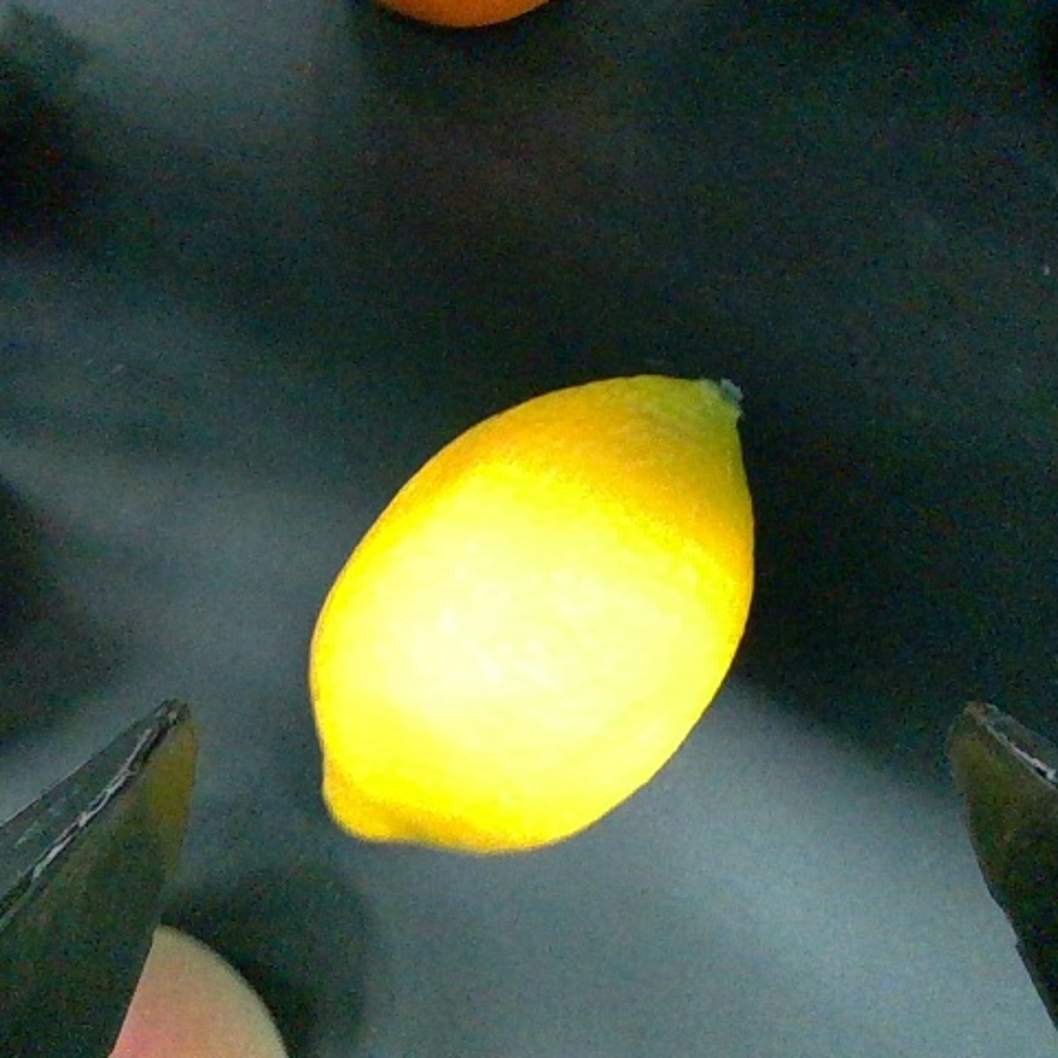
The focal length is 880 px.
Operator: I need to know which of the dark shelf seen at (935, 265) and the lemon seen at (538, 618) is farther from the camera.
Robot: dark shelf
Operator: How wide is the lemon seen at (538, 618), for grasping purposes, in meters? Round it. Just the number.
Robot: 0.07
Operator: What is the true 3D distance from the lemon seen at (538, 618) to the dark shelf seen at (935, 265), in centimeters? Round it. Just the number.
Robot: 17
